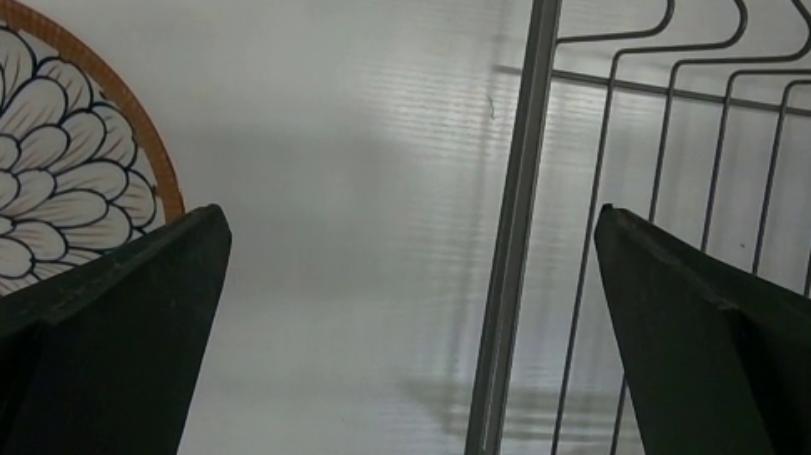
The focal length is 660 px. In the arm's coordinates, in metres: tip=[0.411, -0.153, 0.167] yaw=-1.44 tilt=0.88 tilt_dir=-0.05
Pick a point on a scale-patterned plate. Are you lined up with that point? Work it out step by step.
Scale-patterned plate: at (34, 160)
Spot straight below the gripper: (353, 178)
Gap right in the image ≈ -0.133 m
Gap up in the image ≈ 0.010 m
Image right, in the arm's axes = (cos(yaw), sin(yaw)) = (cos(-1.44), sin(-1.44)) = (0.130, -0.991)
Image up, in the arm's axes = (-sin(yaw), cos(yaw)) = (0.991, 0.130)
Move = gap right · image right + gap up · image up = -0.133 · (0.130, -0.991) + 0.010 · (0.991, 0.130) = (-0.007, 0.133) m
Goal = tip + move = (0.411, -0.153) + (-0.007, 0.133) = (0.404, -0.020) m
Distance to move = √((-0.007)² + 0.133²) = 0.133 m
Lined up (within 0.02 m)? 0.133 ≥ 0.02, so no
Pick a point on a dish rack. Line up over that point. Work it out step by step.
Dish rack: at (745, 77)
Spot straight below the gripper: (353, 178)
Gap right in the image ≈ 0.200 m
Gap up in the image ≈ 0.047 m
Image right, in the arm's axes = (cos(yaw), sin(yaw)) = (cos(-1.44), sin(-1.44)) = (0.130, -0.991)
Image up, in the arm's axes = (-sin(yaw), cos(yaw)) = (0.991, 0.130)
Move = gap right · image right + gap up · image up = 0.200 · (0.130, -0.991) + 0.047 · (0.991, 0.130) = (0.073, -0.192) m
Goal = tip + move = (0.411, -0.153) + (0.073, -0.192) = (0.484, -0.345) m
Distance to move = √(0.073² + (-0.192)²) = 0.205 m
Lined up to begin with (within 0.02 m)? 0.205 ≥ 0.02, so no
